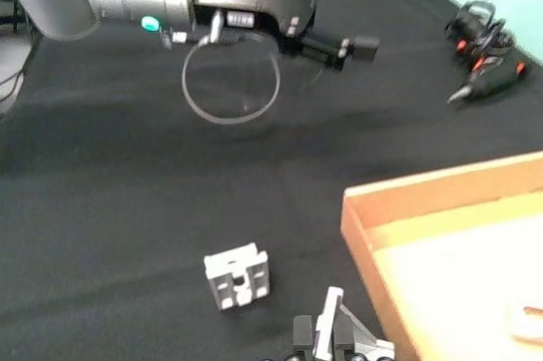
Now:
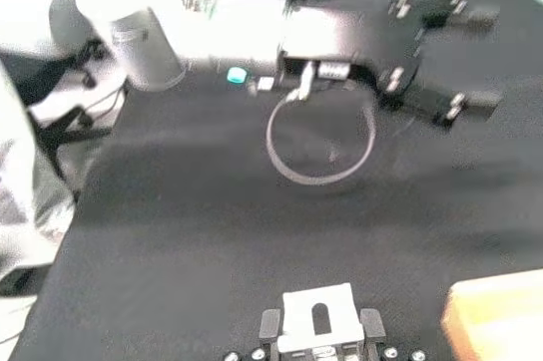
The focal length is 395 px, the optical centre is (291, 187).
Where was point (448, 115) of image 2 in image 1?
[339, 54]
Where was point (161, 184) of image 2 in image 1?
[77, 137]
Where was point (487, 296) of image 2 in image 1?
[372, 199]
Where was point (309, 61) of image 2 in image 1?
[218, 9]
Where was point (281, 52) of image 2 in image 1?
[192, 0]
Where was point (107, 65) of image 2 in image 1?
[1, 47]
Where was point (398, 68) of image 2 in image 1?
[296, 16]
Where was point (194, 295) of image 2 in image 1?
[117, 228]
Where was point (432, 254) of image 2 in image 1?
[332, 181]
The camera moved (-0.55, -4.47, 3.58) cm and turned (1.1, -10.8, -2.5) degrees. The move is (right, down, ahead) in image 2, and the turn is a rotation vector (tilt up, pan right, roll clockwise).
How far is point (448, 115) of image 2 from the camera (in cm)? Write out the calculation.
In image 1: (339, 54)
Lens distortion: small
Corrected for the turn = (339, 54) rotated by (-1.1, 10.8, 2.5) degrees = (423, 61)
Disparity in y = 61 - 115 = -54 px
Pixels from centre = 61 - 187 = -126 px
Depth = (focal length * move down - pixels from centre * move ahead) / disparity = (395 * (-4.47) - (-126) * 3.58) / (-54) = (-1765.65 - (-451.08)) / (-54) = -1314.57 / (-54) = 24.3 cm
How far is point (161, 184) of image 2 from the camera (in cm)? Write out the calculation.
In image 1: (77, 137)
Lens distortion: small
Corrected for the turn = (77, 137) rotated by (-1.1, 10.8, 2.5) degrees = (168, 141)
Disparity in y = 141 - 184 = -43 px
Pixels from centre = 141 - 187 = -46 px
Depth = (focal length * move down - pixels from centre * move ahead) / disparity = (395 * (-4.47) - (-46) * 3.58) / (-43) = (-1765.65 - (-164.68)) / (-43) = -1600.97 / (-43) = 37.2 cm
